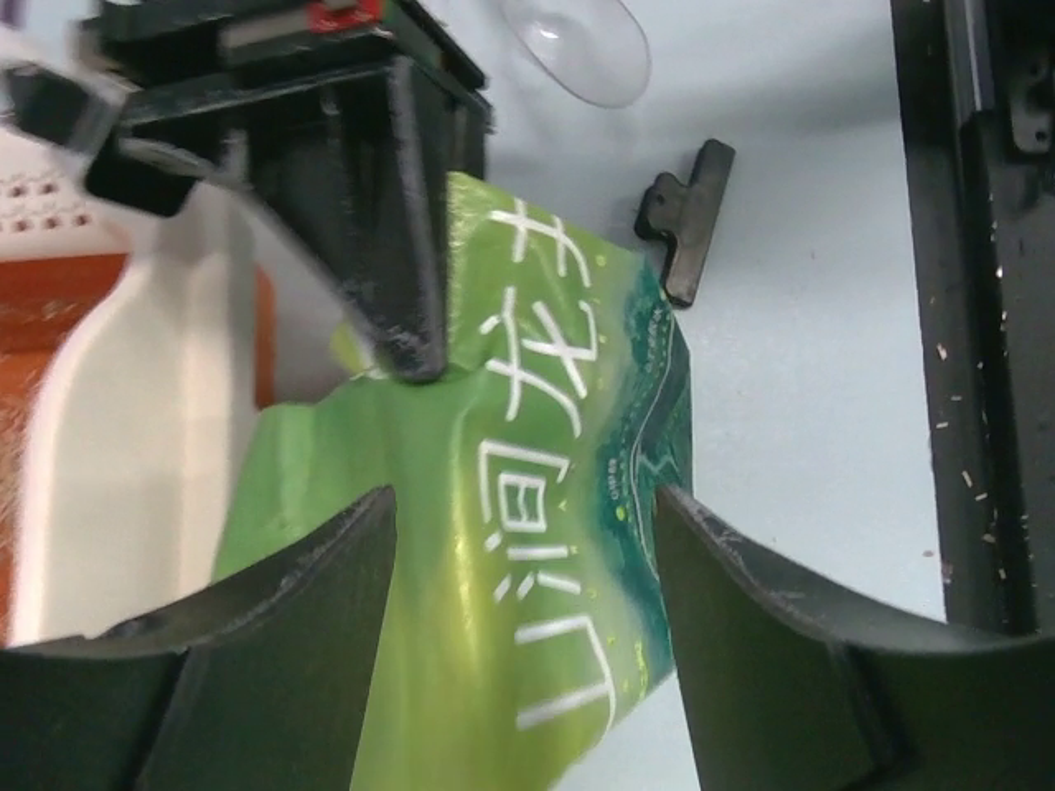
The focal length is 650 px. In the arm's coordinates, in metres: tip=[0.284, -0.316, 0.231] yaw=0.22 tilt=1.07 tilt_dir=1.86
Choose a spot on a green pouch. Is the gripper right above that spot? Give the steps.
Green pouch: pixel (525, 462)
Spot straight below the gripper: (544, 485)
Error right in the image ≈ -0.005 m
Error up in the image ≈ 0.006 m
Image right, in the arm's axes = (cos(yaw), sin(yaw)) = (cos(0.22), sin(0.22)) = (0.976, 0.218)
Image up, in the arm's axes = (-sin(yaw), cos(yaw)) = (-0.218, 0.976)
Move = error right × image right + error up × image up = -0.005 × (0.976, 0.218) + 0.006 × (-0.218, 0.976) = (-0.006, 0.005) m
New position = tip + move = (0.284, -0.316) + (-0.006, 0.005) = (0.278, -0.311) m
Length of the move = √((-0.006)² + 0.005²) = 0.008 m
Lined up (within 0.02 m)? 0.008 < 0.02, so yes
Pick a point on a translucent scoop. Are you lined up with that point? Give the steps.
Translucent scoop: pixel (590, 45)
Spot straight below the gripper: (544, 485)
Error right in the image ≈ 0.012 m
Error up in the image ≈ 0.282 m
Image right, in the arm's axes = (cos(yaw), sin(yaw)) = (cos(0.22), sin(0.22)) = (0.976, 0.218)
Image up, in the arm's axes = (-sin(yaw), cos(yaw)) = (-0.218, 0.976)
Move = error right × image right + error up × image up = 0.012 × (0.976, 0.218) + 0.282 × (-0.218, 0.976) = (-0.050, 0.278) m
New position = tip + move = (0.284, -0.316) + (-0.050, 0.278) = (0.234, -0.038) m
Length of the move = √((-0.050)² + 0.278²) = 0.282 m
Lined up (within 0.02 m)? 0.282 ≥ 0.02, so no
